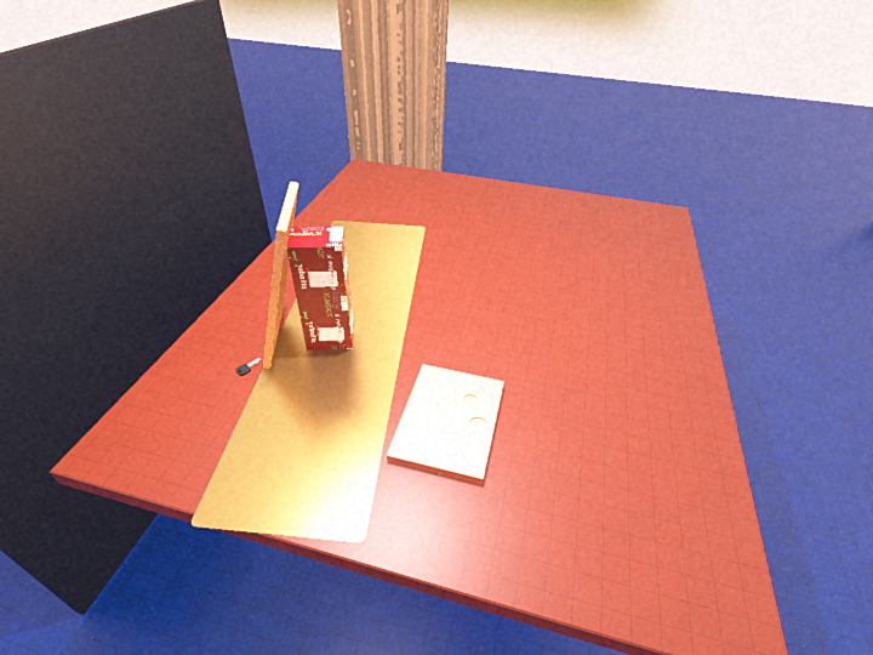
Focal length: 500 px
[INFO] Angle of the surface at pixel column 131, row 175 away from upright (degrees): 0
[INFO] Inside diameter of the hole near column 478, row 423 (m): 0.024
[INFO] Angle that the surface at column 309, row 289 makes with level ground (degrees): 90
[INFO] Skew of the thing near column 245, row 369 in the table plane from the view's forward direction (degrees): 40
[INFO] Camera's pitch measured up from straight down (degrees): 48
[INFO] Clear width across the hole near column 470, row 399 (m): 0.020
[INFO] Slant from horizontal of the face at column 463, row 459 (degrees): 0
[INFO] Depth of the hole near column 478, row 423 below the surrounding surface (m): 0.004
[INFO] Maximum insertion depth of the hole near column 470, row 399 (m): 0.004
